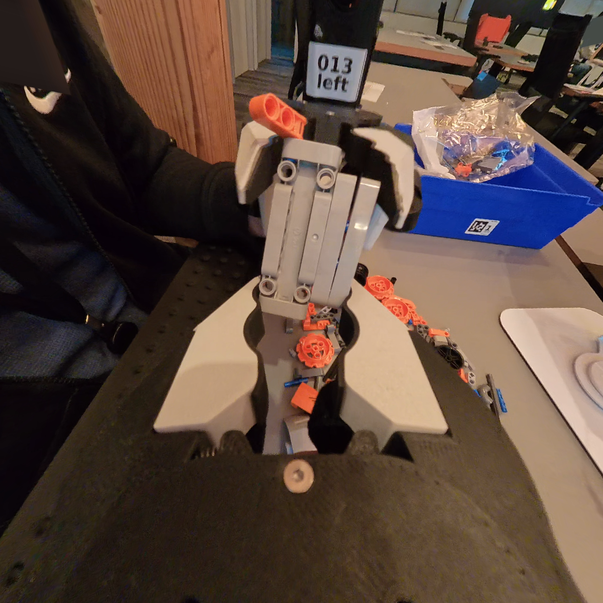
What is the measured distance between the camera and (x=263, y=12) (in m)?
4.139

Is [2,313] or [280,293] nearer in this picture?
[280,293]

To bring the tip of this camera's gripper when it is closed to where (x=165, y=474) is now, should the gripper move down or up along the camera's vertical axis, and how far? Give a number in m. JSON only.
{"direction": "down", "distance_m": 0.049}

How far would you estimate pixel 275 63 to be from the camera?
456.2 centimetres

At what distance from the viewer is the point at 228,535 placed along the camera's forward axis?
0.138 feet

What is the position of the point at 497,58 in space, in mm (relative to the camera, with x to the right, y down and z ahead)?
(2436, -3025, 3147)

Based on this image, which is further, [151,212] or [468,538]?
[151,212]

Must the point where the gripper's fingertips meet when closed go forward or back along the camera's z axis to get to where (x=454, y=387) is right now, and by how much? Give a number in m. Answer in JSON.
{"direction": "back", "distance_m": 0.080}

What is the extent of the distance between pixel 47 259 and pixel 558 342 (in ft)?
1.752

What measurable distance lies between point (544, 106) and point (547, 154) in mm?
2095

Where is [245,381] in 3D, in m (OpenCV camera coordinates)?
(-0.016, 0.023, 0.073)

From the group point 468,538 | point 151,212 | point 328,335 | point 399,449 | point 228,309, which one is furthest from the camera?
point 151,212

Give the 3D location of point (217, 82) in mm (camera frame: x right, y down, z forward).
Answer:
(-176, -458, 529)

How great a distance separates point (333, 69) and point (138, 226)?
0.913 ft

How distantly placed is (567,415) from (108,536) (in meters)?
0.383

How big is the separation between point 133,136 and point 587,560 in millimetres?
559

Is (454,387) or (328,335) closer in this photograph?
(454,387)

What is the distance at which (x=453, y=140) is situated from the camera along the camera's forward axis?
1.533ft

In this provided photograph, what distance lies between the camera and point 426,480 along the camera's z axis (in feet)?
0.161

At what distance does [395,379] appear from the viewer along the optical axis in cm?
7.4

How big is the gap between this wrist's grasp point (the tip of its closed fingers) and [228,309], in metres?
0.061

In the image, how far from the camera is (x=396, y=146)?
0.422ft

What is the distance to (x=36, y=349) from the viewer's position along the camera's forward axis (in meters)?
0.183

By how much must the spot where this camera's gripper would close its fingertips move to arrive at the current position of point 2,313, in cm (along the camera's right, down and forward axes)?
(-19.3, 2.3, 1.1)

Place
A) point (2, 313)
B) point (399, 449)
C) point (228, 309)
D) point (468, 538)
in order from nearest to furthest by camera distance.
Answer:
1. point (468, 538)
2. point (399, 449)
3. point (228, 309)
4. point (2, 313)

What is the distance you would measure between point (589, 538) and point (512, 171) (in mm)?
554

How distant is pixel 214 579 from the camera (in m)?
0.038
